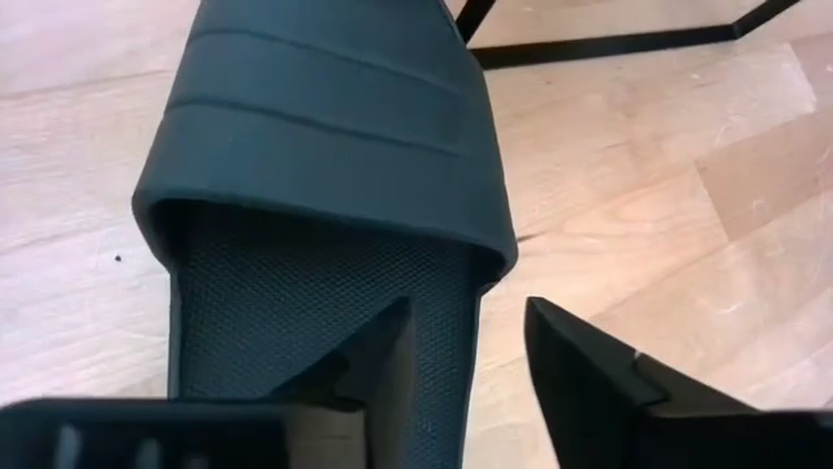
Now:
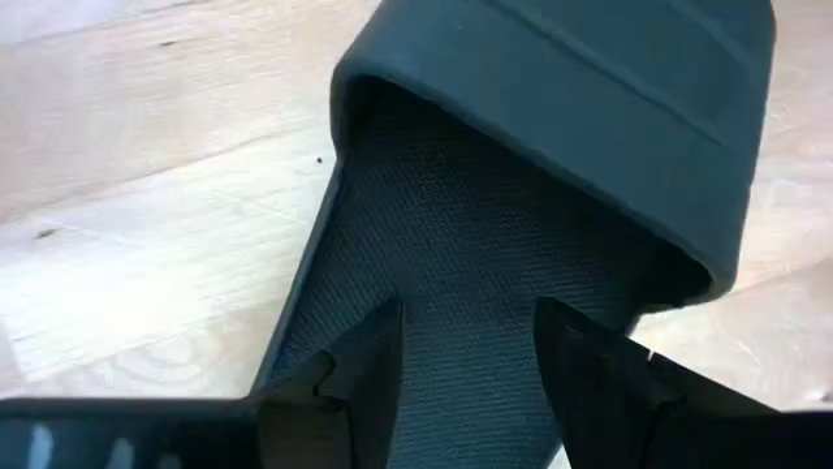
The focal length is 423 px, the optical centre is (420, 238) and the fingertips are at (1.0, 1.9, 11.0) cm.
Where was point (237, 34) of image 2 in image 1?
[24, 134]
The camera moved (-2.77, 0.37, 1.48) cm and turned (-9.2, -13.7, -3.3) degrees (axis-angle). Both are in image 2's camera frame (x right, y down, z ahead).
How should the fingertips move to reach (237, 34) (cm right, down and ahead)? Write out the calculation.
In image 1: (24, 134)
Lens distortion: small
Without the rotation = (24, 134) rotated by (9.2, 13.7, 3.3) degrees = (174, 65)
Parallax in x = 174 - 237 = -63 px
Pixels from centre = 174 - 420 = -246 px
Depth = (focal length × move right - pixels from centre × move ahead) / parallax = (423 × (-2.77) - (-246) × 1.48) / (-63) = (-1171.71 - (-364.08)) / (-63) = -807.63 / (-63) = 12.8 cm
Right of the camera = (x - centre x) × depth / focal length = (237 - 420) × 12.8 / 423 = -5.5 cm
Down from the camera = (y - centre y) × depth / focal length = (34 - 238) × 12.8 / 423 = -6.2 cm
From the fingertips = (right, down, depth) - fingertips = (-5.5, -6.2, 12.8) - (1.0, 1.9, 11.0) = (-6.5, -8.1, 1.8) cm
Is that point where the fingertips would close? no
